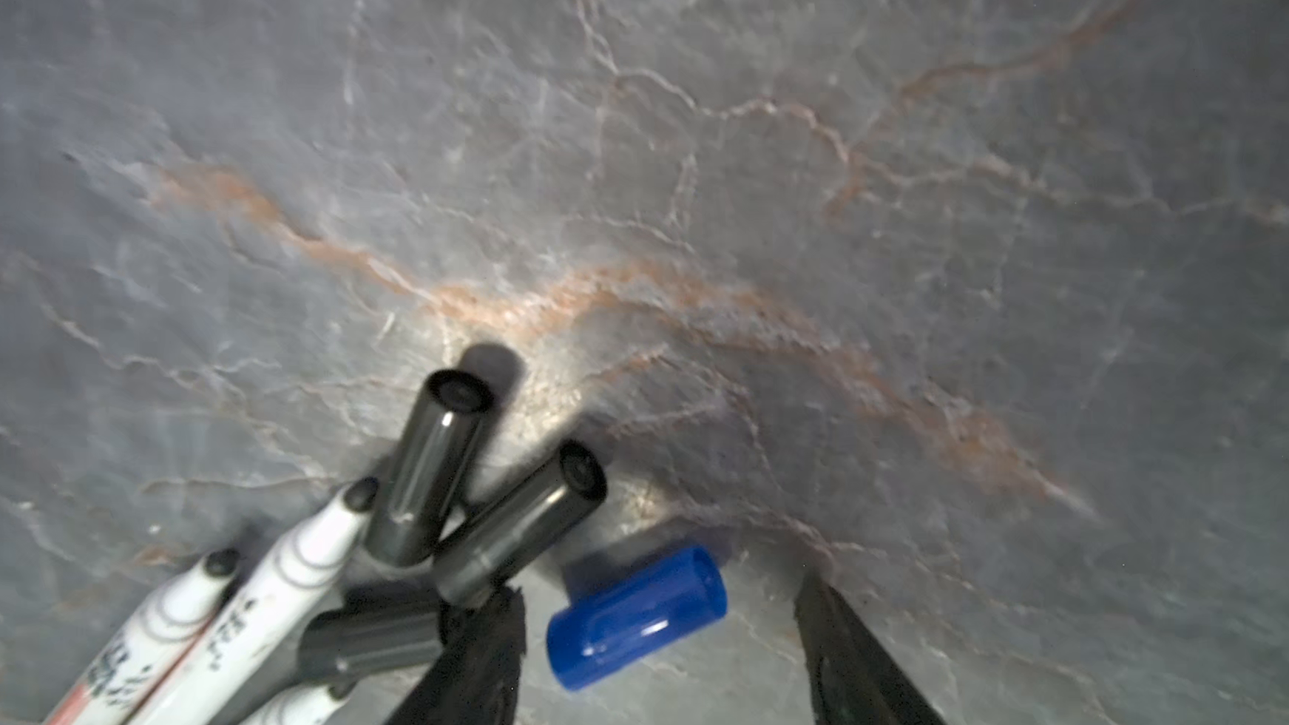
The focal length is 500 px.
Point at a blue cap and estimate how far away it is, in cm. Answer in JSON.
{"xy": [636, 618], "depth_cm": 9.1}
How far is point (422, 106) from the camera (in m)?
0.081
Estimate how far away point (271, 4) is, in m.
0.079
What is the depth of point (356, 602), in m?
0.108
